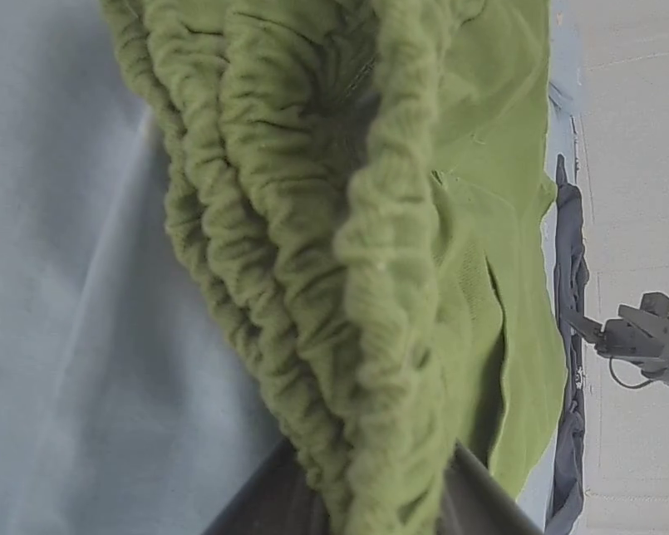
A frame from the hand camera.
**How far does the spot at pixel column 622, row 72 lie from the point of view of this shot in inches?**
around 42.3 inches

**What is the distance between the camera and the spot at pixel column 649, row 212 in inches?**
around 37.4 inches

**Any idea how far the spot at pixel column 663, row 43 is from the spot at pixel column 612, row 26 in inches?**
around 10.1 inches

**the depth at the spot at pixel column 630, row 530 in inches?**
around 30.7 inches

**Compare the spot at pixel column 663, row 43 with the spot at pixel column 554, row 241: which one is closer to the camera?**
the spot at pixel column 554, row 241

